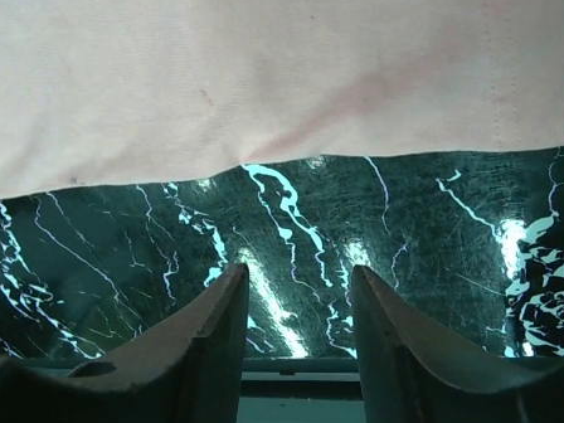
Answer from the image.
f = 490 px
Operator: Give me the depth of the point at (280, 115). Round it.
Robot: 20 centimeters.
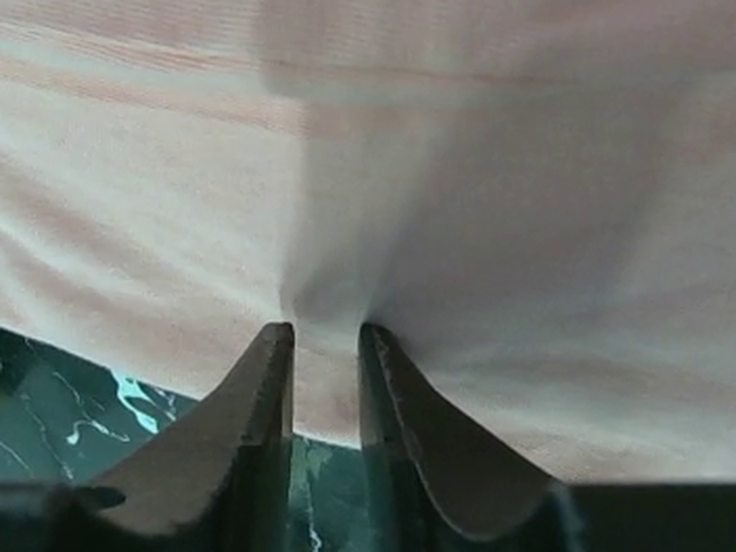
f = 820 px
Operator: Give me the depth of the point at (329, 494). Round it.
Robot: 22 centimeters.
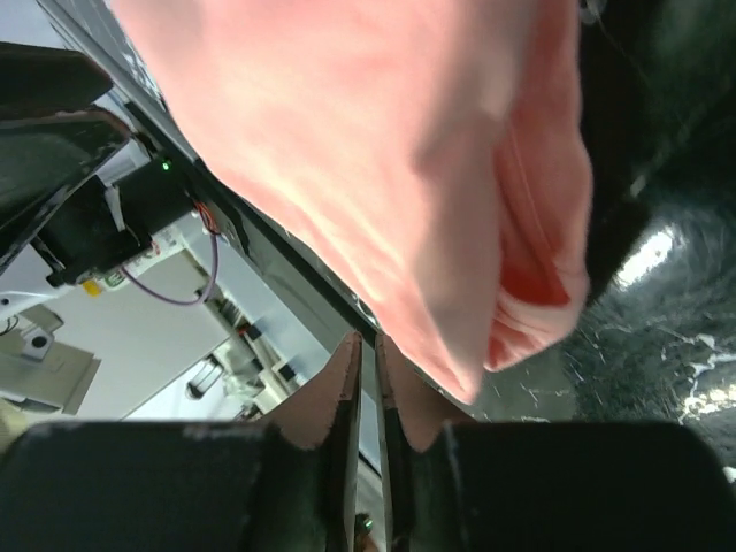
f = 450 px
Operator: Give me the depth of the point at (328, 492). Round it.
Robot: 7 centimeters.
